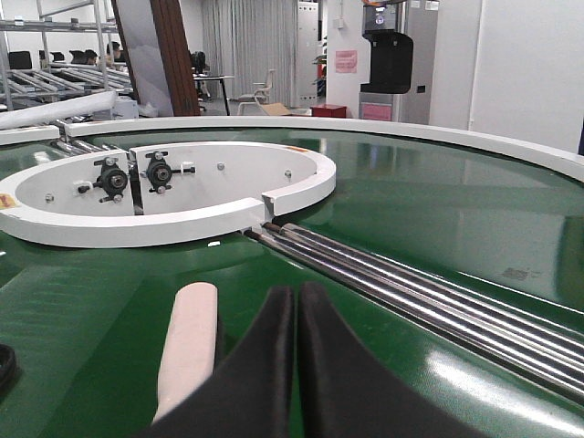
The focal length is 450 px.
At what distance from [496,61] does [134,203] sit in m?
2.922

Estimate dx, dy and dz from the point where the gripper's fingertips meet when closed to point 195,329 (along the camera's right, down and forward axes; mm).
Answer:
(-74, 65, 221)

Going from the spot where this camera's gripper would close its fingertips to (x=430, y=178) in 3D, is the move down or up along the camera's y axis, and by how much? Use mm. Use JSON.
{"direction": "up", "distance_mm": 85}

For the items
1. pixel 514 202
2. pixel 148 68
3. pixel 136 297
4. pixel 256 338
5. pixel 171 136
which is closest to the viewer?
pixel 256 338

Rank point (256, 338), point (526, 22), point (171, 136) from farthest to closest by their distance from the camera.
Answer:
point (526, 22), point (171, 136), point (256, 338)

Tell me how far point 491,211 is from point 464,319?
364 millimetres

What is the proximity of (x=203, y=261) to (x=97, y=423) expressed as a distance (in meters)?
0.268

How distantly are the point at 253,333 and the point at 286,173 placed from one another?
99.3 centimetres

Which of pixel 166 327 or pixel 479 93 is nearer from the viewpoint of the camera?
pixel 166 327

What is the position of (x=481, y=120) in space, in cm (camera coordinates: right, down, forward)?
(138.3, -61.5, 334.9)

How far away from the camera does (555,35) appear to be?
2.879m

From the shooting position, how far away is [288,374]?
0.272 ft

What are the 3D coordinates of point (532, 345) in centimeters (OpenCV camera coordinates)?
(21.6, 12.8, 41.3)

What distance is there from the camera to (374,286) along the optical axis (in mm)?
519

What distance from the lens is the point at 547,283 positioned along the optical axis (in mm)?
523

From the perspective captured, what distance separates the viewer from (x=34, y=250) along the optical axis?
24.36 inches

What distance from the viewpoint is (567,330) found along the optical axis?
435 mm

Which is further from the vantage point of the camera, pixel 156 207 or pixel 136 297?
pixel 156 207

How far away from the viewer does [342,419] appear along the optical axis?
0.066 metres

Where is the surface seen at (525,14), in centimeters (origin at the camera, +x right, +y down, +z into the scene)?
(151.2, -124.4, 297.7)

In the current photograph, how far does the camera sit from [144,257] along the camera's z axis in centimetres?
59.3

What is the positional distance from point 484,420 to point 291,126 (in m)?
1.400

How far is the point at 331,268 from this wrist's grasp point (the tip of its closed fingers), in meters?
0.450

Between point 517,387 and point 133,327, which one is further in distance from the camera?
point 133,327

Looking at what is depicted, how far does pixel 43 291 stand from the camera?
515mm

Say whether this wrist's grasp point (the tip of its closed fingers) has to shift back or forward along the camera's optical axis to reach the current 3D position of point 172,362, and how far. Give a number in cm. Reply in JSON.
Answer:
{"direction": "forward", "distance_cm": 18.8}

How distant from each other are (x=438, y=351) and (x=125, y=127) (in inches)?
55.96
